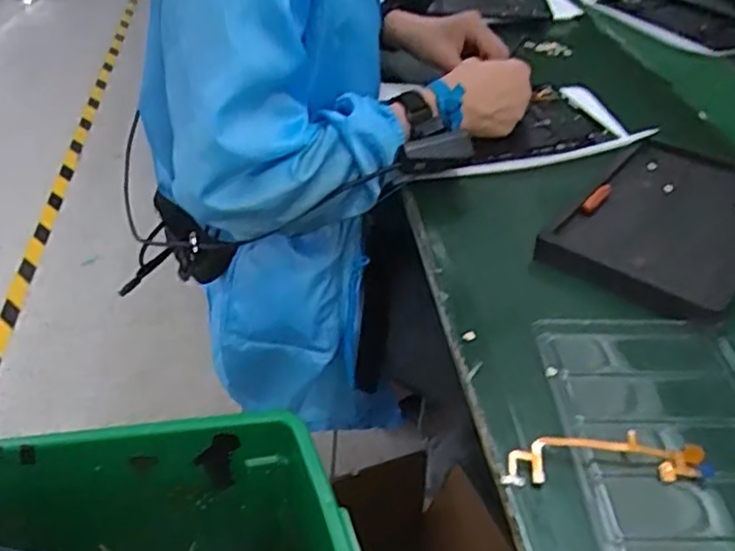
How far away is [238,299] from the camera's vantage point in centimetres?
83.3

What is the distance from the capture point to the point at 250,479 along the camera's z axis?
65.7 centimetres

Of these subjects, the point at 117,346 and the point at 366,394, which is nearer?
the point at 366,394

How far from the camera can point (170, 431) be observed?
60.5 centimetres

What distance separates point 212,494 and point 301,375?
22.6 cm

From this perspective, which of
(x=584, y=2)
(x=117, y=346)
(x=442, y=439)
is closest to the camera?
(x=442, y=439)

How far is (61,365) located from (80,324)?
0.126m

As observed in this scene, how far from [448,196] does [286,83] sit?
0.692 feet

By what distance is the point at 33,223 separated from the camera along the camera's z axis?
187.5 centimetres

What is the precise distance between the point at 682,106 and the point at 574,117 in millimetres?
160

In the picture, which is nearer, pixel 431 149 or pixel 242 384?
pixel 431 149

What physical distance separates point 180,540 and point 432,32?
26.02 inches

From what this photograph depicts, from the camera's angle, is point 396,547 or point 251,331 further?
point 396,547

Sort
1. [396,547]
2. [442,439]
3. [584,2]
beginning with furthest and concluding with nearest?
[584,2] → [442,439] → [396,547]

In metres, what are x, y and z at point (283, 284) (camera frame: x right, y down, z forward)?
(-0.097, 0.010, 0.775)

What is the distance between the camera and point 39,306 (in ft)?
5.451

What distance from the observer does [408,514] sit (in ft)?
3.161

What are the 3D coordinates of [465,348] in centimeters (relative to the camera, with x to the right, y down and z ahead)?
(7.3, 5.5, 51.2)

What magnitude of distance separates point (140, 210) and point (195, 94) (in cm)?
42.8

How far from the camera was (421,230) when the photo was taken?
0.649 metres

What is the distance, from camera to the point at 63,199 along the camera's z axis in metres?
2.114

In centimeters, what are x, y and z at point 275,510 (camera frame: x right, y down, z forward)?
(-9.3, 23.8, 67.9)

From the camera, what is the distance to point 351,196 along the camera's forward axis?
26.71 inches
